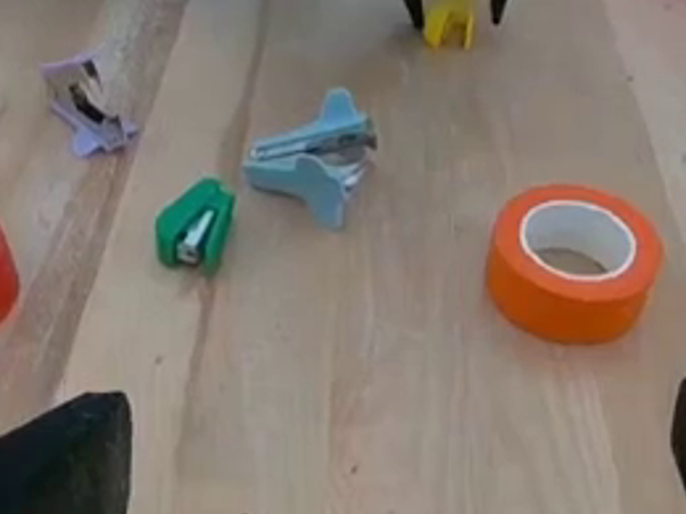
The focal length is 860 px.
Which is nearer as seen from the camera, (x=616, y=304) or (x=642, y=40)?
(x=616, y=304)

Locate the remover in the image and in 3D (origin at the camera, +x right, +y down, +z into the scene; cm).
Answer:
(449,22), at (5.6, -12.3, 45.0)

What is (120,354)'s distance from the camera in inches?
11.86

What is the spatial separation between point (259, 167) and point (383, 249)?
63 millimetres

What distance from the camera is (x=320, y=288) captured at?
328 mm

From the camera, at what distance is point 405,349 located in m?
0.308

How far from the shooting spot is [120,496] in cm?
9.8

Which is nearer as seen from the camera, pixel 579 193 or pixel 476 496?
pixel 476 496

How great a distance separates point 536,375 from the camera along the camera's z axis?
0.990 feet

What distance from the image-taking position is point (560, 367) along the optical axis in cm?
30.5

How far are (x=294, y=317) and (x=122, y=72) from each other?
0.601 feet

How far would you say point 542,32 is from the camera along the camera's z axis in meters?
0.465

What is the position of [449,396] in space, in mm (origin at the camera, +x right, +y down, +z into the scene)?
(37, 48, 294)

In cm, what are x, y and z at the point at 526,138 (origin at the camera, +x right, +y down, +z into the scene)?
(8.5, -5.5, 39.8)

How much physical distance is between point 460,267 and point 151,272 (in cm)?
12.1

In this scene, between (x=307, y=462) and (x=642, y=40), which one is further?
(x=642, y=40)

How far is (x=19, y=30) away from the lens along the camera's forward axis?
0.450m

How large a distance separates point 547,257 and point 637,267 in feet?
0.134
